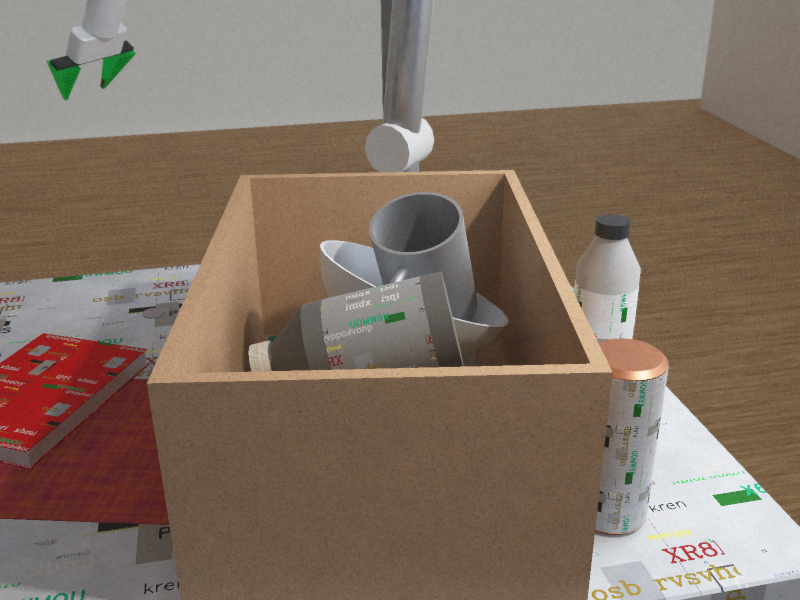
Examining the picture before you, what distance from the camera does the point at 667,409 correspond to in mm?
761

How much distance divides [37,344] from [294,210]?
28.2 cm

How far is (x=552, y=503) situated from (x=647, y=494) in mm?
115

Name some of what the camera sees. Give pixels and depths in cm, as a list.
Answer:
- mug [420,232]: 75.1 cm
- bottle [368,331]: 56.1 cm

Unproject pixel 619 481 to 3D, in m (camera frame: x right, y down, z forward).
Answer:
(0.149, 0.124, 0.592)

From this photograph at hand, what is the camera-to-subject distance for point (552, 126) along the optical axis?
5.04 m

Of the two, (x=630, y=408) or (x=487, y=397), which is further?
(x=630, y=408)

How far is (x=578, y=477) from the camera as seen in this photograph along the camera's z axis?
519mm

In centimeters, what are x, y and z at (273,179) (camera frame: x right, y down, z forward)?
(-11.9, -11.3, 81.7)

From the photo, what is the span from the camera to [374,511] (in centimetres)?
52.5

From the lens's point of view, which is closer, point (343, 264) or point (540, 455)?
point (540, 455)

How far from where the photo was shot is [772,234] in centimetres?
347.9

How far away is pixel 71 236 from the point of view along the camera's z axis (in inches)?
139.53

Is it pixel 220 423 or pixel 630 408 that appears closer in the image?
pixel 220 423

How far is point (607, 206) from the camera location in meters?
3.80

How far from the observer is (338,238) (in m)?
0.84

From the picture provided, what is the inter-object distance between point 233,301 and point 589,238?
2903 millimetres

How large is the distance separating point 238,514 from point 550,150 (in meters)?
4.27
